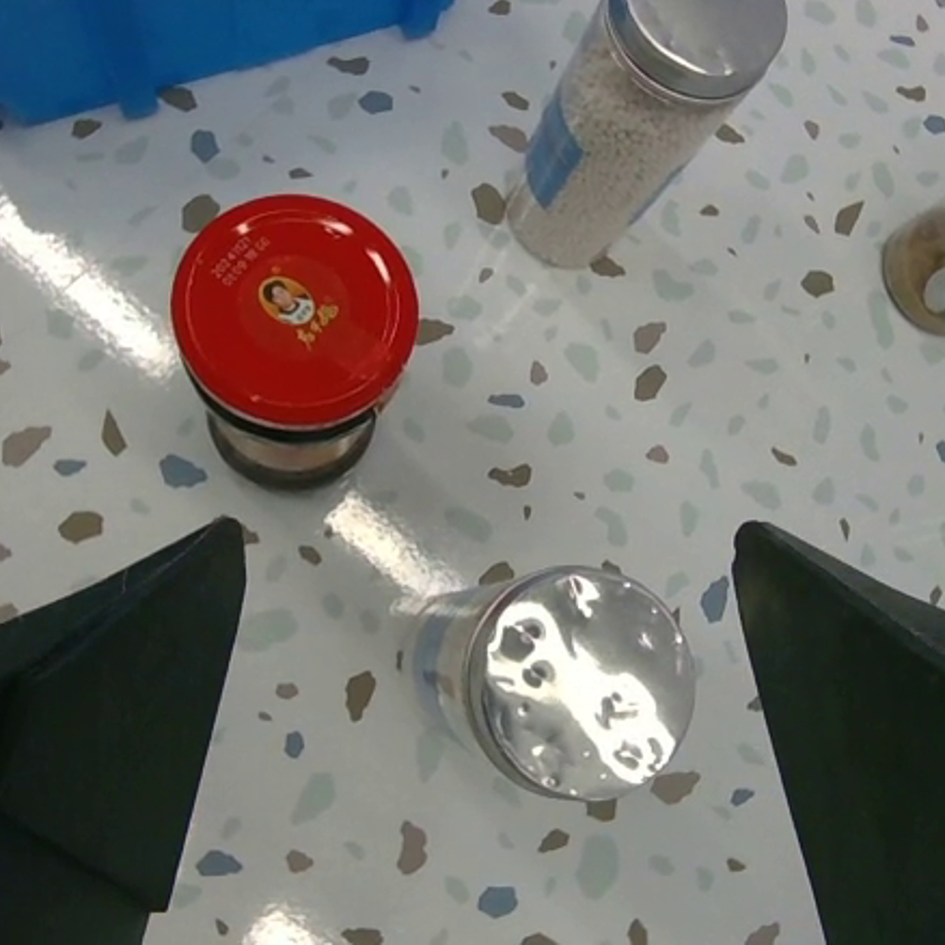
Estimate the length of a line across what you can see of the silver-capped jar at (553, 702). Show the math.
Actual size ~ 5.5 cm
Edge pixels: (523, 576), (576, 799)
Size in pixels = sqrt((576 - 523)**2 + (799 - 576)**2) = 229 px
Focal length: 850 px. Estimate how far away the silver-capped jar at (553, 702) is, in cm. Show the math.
Depth = focal length * actual size / size in pixels = 850 * 5.5 / 229 = 20.4 cm
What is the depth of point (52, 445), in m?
0.33
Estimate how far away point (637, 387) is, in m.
0.40
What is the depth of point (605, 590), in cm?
21.6
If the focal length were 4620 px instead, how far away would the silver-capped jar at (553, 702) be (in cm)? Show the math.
Depth = focal length * actual size / size in pixels = 4620 * 5.5 / 229 = 111.0 cm
